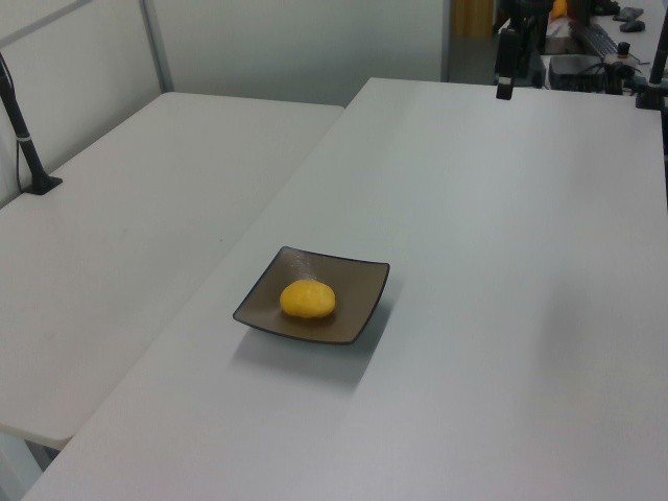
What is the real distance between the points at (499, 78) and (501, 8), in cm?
9.4
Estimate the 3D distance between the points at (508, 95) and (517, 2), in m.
0.13
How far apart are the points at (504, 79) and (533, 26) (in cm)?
8.9
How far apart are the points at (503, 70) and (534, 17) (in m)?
0.08
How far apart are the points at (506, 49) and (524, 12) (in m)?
0.05
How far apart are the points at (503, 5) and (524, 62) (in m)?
0.13
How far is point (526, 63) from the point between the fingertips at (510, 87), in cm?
5.0
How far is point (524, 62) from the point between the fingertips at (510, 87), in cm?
5.0
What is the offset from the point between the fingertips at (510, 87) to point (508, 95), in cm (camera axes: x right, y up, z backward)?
-1.5, -2.3, 4.3
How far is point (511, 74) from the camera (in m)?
0.88
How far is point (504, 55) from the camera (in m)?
0.87
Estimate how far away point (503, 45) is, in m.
0.86
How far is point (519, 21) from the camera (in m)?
0.87
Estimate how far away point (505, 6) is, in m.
0.87
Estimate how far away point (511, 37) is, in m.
0.86
